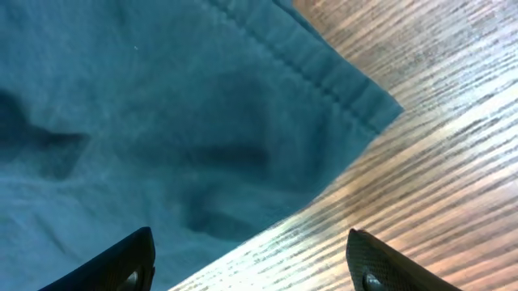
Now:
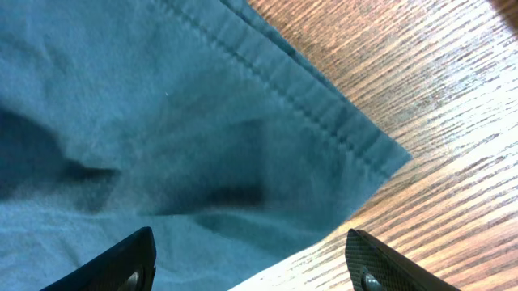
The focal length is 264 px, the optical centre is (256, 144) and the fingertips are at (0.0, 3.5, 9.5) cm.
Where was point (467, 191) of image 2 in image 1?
[458, 157]
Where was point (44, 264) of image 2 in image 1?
[19, 241]
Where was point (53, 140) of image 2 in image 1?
[16, 105]
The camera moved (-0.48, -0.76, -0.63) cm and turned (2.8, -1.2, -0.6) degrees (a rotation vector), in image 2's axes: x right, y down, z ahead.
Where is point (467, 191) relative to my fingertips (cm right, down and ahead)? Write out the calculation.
Match in image 1: (458, 157)
Lens distortion: small
Without the rotation = (458, 157) rotated by (-2.8, 1.2, 0.6) degrees = (467, 172)
Parallax in y = 172 - 191 = -19 px
Pixels from centre = 172 - 144 = 28 px
Depth = (focal length * move down - pixels from centre * move ahead) / parallax = (264 * (-0.76) - 28 * (-0.63)) / (-19) = (-200.64 - (-17.64)) / (-19) = -183 / (-19) = 9.6 cm
Right of the camera = (x - centre x) * depth / focal length = (467 - 256) * 9.6 / 264 = 7.7 cm
Down from the camera = (y - centre y) * depth / focal length = (191 - 144) * 9.6 / 264 = 1.7 cm
From the fingertips = (right, down, depth) - fingertips = (7.7, 1.7, 9.6) - (0.0, 3.5, 9.5) = (7.7, -1.8, 0.1) cm
Between the fingers? no
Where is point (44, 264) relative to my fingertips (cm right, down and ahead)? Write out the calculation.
Match in image 1: (19, 241)
Lens distortion: small
Without the rotation = (19, 241) rotated by (-2.8, 1.2, 0.6) degrees = (23, 251)
Parallax in x = 23 - 44 = -21 px
Pixels from centre = 23 - 256 = -233 px
Depth = (focal length * move right - pixels from centre * move ahead) / parallax = (264 * (-0.48) - (-233) * (-0.63)) / (-21) = (-126.72 - 146.79) / (-21) = -273.51 / (-21) = 13.0 cm
Right of the camera ~ -10.6 cm
Down from the camera ~ 6.0 cm
From the fingertips = (right, down, depth) - fingertips = (-10.6, 6.0, 13.0) - (0.0, 3.5, 9.5) = (-10.6, 2.5, 3.5) cm
Between the fingers? no
